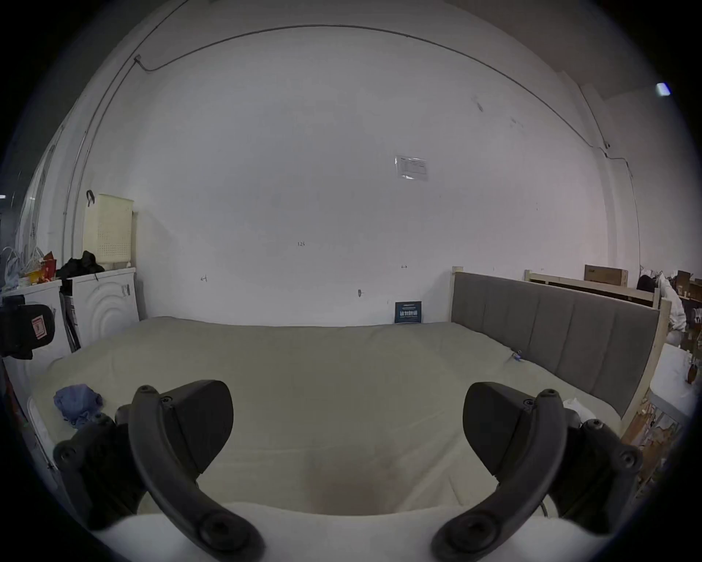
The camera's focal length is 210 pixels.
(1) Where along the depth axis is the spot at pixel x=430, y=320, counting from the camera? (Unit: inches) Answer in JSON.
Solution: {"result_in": 49.2}
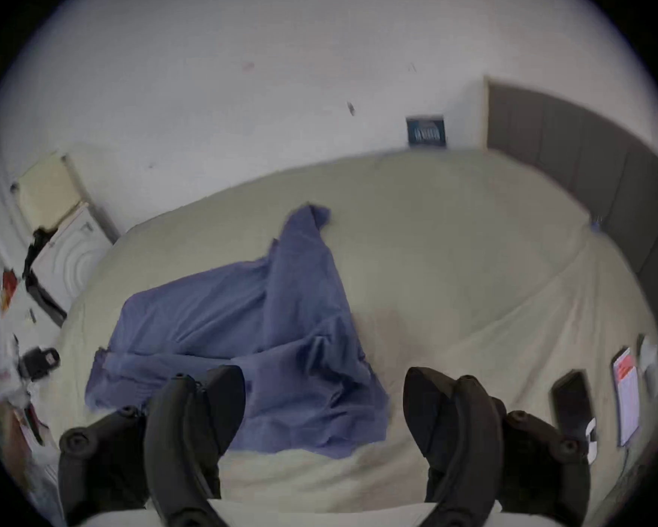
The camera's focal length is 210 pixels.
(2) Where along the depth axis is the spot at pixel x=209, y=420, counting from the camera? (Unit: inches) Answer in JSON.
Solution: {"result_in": 2.4}
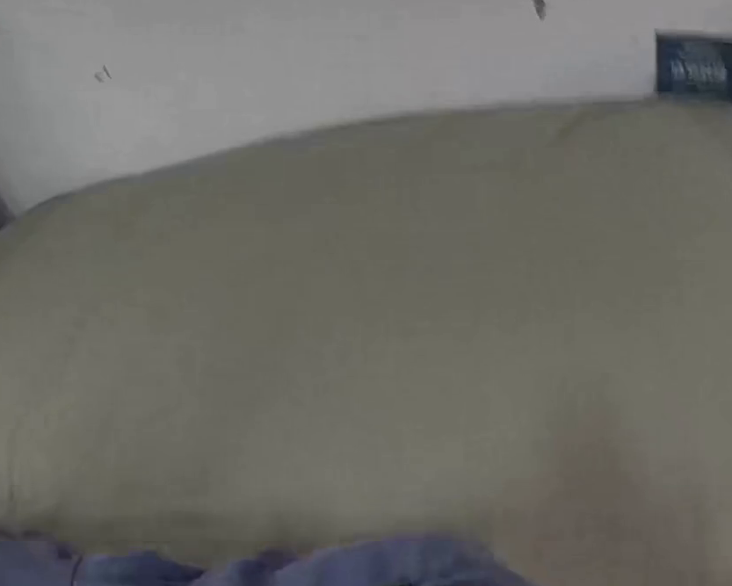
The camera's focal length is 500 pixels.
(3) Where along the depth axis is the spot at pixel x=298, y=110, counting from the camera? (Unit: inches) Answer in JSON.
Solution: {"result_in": 40.5}
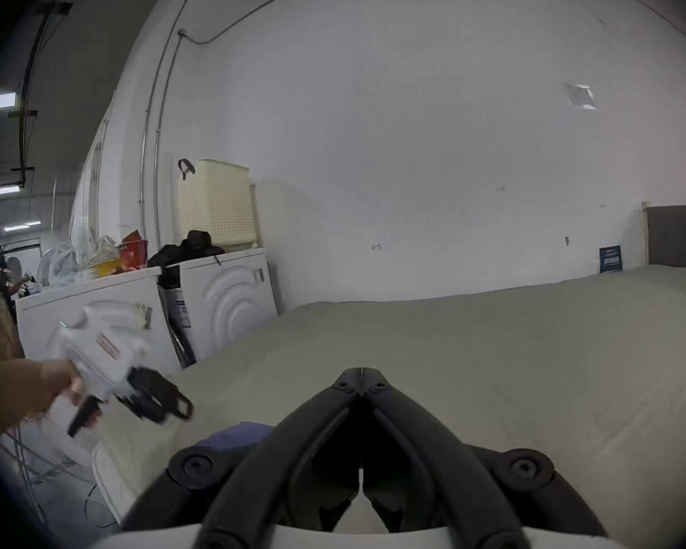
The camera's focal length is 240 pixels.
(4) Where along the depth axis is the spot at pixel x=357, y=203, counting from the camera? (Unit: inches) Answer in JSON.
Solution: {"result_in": 45.2}
